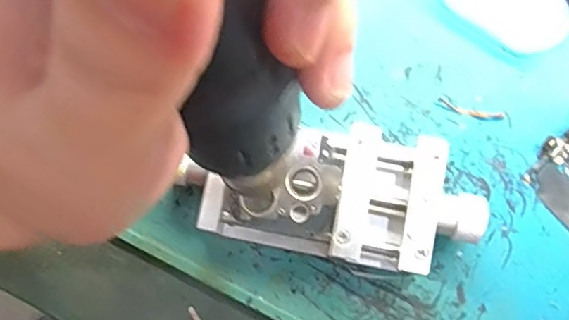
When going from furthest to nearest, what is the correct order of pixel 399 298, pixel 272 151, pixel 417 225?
pixel 399 298
pixel 417 225
pixel 272 151

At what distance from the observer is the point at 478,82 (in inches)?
10.79

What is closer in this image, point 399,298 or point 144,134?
point 144,134

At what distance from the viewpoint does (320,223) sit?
0.780 feet

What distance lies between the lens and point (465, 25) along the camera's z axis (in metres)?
0.281

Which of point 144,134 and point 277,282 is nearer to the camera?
point 144,134

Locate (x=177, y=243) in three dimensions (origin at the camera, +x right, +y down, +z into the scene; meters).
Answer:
(-0.050, 0.039, 0.261)

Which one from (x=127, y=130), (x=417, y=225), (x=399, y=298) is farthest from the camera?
(x=399, y=298)

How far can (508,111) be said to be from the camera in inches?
10.64

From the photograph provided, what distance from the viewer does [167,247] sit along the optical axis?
0.854ft

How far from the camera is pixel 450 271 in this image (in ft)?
0.843

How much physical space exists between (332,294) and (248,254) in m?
0.042

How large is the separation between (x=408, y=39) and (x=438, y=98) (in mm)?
33

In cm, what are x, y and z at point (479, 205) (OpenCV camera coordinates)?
(8.3, 1.9, 23.9)

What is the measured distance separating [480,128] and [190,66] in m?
0.216

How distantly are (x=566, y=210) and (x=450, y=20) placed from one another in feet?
0.352

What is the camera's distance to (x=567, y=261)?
257 mm

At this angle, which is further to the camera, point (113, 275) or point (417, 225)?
point (113, 275)

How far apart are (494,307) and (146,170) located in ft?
0.653

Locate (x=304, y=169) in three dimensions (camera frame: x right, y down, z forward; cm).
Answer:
(0.9, 0.4, 24.5)

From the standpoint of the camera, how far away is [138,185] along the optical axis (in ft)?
0.368

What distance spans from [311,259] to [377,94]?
86mm

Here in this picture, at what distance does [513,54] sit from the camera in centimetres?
27.6
